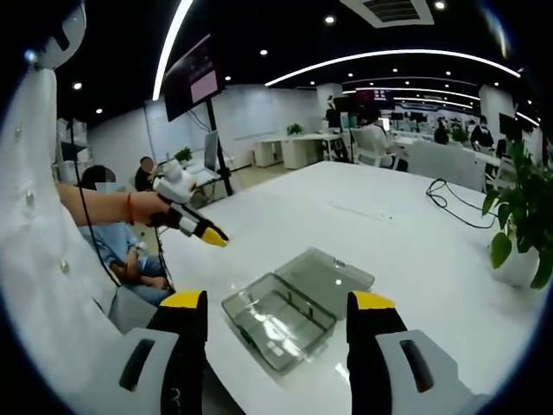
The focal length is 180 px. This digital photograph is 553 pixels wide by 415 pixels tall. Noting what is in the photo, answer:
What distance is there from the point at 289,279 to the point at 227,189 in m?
0.892

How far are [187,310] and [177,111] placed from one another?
47.02 inches

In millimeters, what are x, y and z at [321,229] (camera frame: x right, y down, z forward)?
(132, 53, 523)

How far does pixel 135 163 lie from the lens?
3.653m

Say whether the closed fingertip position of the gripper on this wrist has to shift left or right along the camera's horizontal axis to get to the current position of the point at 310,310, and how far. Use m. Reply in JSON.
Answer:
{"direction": "right", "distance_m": 0.052}

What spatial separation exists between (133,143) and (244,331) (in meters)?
5.370

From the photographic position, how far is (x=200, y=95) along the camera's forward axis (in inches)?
28.70

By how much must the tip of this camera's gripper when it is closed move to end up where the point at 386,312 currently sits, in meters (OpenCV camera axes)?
(0.073, 0.009, -0.029)

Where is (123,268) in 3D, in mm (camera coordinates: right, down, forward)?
(-763, 284, 640)

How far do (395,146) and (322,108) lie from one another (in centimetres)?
435.8

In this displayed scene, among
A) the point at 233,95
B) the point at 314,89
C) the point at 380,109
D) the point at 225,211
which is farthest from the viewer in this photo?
the point at 314,89

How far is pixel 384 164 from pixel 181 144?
473.1 centimetres

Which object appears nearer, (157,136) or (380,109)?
(380,109)

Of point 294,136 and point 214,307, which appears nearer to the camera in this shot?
point 214,307

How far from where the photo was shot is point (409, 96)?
4035 mm

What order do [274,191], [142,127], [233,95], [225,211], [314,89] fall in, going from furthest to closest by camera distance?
[314,89] > [233,95] > [142,127] > [274,191] > [225,211]

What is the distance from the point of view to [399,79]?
3667 millimetres

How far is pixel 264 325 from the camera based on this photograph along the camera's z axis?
275mm

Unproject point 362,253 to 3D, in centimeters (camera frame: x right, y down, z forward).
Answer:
(20.4, 10.1, 39.4)

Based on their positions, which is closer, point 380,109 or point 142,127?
point 380,109

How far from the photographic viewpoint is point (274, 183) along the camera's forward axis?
1.007 m

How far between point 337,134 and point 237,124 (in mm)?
2910

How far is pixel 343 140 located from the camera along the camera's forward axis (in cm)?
387.8

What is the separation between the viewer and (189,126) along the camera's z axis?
4246 mm

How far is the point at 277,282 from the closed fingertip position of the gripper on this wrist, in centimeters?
21.8

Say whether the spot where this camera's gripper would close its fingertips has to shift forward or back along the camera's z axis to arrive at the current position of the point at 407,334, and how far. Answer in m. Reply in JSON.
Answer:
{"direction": "back", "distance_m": 0.062}

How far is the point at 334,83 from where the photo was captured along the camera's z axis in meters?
4.919
